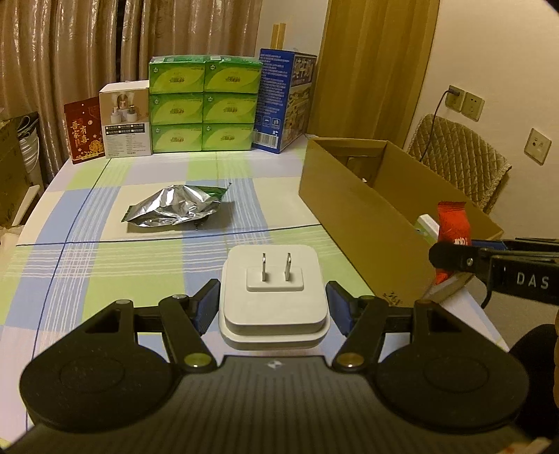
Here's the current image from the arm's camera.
Estimate the real-world distance between pixel (x=431, y=114) and pixel (x=314, y=126). (Unit: centimetres) Tell me briefly. About 49.3 centimeters.
Work out how far pixel (x=494, y=192) is from the camera's viewpoint. (Unit: centimetres) Tell me briefly. It's 63.0 centimeters away.
Depth to pixel (x=335, y=190), please. (Unit: centimetres) Tell me briefly. The camera is 41.6 centimeters from pixel (x=335, y=190).
which one is more distant pixel (x=227, y=46) or pixel (x=431, y=114)
Tell me briefly. Pixel (x=227, y=46) lies farther out.
